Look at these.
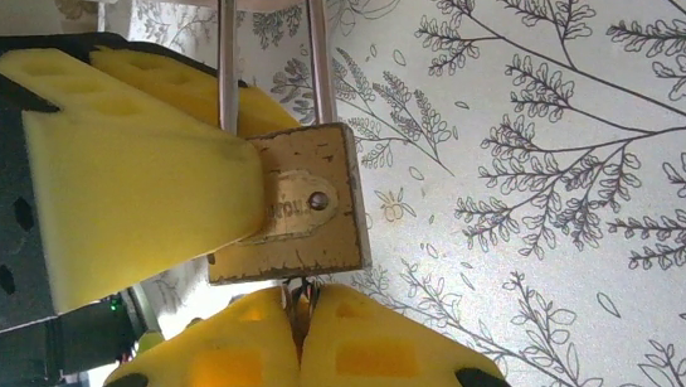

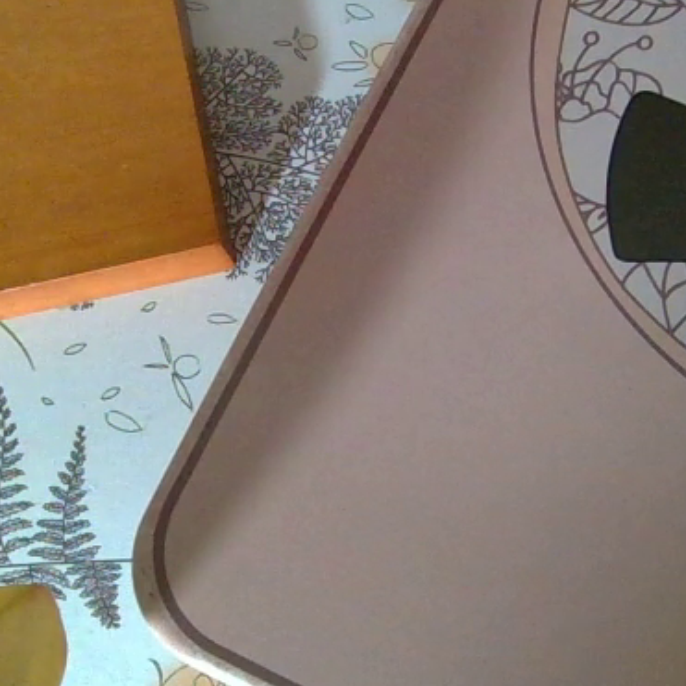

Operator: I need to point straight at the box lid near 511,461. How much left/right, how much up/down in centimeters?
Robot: right 1.3 / up 1.5
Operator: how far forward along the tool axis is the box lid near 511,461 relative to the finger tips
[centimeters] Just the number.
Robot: 1.3
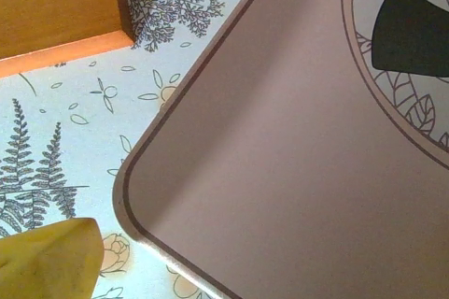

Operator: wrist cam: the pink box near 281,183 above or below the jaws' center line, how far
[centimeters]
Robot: up 1.0
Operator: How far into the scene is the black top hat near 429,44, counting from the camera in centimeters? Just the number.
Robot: 10.6
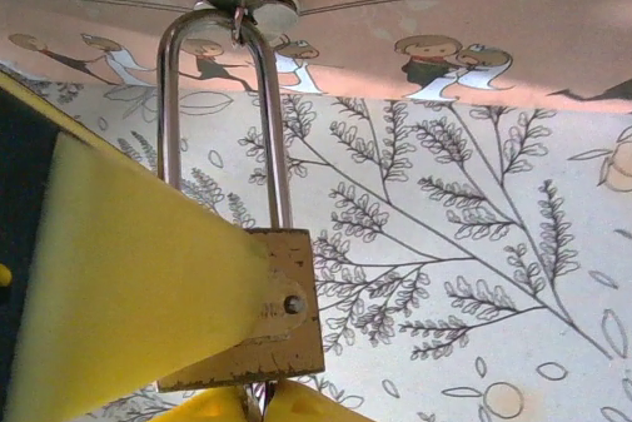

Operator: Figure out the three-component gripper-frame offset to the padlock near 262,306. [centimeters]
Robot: right 0.1 / up 2.6 / back 0.3
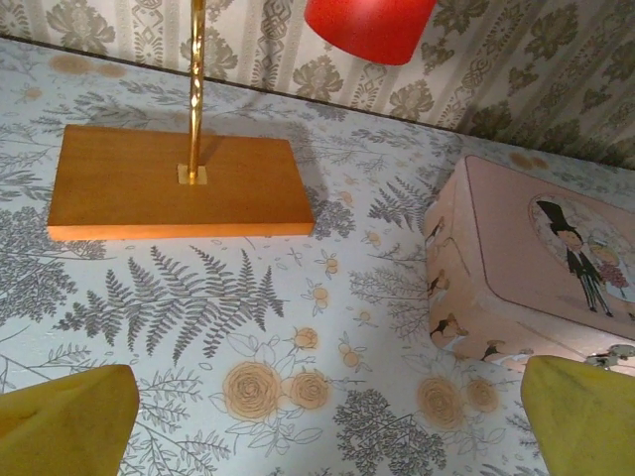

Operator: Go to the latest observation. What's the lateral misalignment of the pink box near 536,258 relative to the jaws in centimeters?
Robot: right 17.2
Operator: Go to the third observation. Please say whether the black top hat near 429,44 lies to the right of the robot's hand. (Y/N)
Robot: Y.
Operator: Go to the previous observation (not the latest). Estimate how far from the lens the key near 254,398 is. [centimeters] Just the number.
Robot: 8.4
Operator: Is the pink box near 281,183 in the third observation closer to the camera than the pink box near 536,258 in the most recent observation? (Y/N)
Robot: Y.
